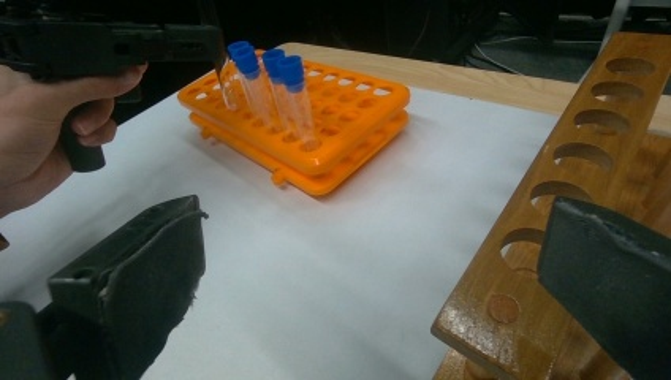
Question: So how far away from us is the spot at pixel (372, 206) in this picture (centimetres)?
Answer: 27.3

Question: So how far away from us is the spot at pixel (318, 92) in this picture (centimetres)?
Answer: 32.5

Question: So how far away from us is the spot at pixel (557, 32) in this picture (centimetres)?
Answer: 164.6

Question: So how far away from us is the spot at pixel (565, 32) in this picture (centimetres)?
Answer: 163.5

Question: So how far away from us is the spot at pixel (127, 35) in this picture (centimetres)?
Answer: 21.7

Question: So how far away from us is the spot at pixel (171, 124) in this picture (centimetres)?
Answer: 44.6

